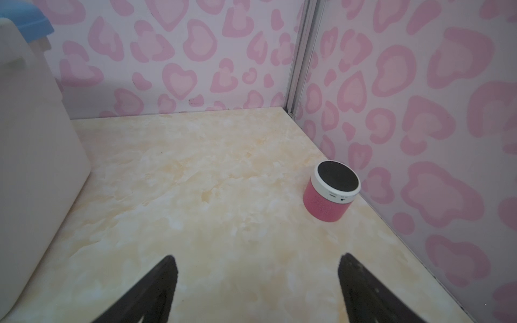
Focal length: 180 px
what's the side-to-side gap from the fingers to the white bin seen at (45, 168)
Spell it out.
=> twenty-one centimetres to the left
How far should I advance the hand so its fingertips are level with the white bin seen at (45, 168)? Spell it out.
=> ten centimetres
